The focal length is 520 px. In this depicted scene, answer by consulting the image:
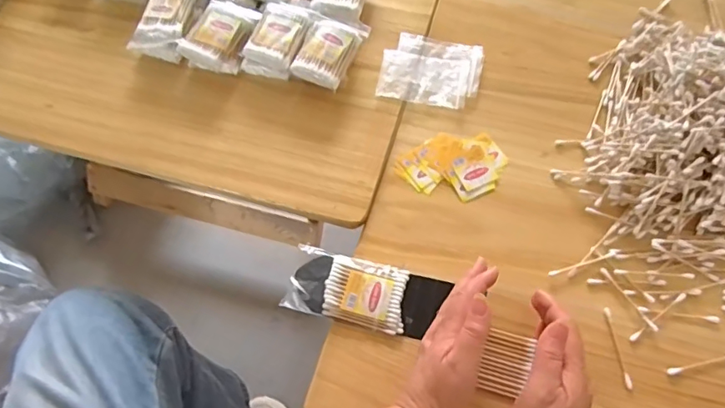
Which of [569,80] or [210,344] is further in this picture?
[210,344]

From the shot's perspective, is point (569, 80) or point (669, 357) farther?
point (569, 80)

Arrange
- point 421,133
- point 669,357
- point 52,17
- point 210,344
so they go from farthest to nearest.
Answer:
point 210,344 → point 52,17 → point 421,133 → point 669,357

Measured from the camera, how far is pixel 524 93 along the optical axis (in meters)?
0.596

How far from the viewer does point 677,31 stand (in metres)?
0.587

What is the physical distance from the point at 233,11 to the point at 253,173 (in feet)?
0.672

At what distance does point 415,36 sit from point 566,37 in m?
0.182

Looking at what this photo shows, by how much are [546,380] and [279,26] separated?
1.499 feet

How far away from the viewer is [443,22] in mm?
641

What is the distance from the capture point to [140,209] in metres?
1.053

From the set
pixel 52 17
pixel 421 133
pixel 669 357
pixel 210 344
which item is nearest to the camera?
pixel 669 357

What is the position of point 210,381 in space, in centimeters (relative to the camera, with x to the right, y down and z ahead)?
(-18.9, 22.1, 64.5)

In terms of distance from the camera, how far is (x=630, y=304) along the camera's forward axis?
48.1 centimetres

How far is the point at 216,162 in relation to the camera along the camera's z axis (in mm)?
565

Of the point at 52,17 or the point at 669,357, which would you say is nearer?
the point at 669,357

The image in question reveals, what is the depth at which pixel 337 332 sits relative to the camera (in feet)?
1.574

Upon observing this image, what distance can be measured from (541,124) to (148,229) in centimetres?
81.3

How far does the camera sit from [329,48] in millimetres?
576

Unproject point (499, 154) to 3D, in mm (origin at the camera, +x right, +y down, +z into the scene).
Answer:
(146, -53, 556)

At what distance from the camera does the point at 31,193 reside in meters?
1.060

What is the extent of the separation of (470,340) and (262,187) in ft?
0.898

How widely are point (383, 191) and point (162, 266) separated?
2.276 feet

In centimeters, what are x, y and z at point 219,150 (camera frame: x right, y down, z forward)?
(-15.8, -5.9, 57.4)
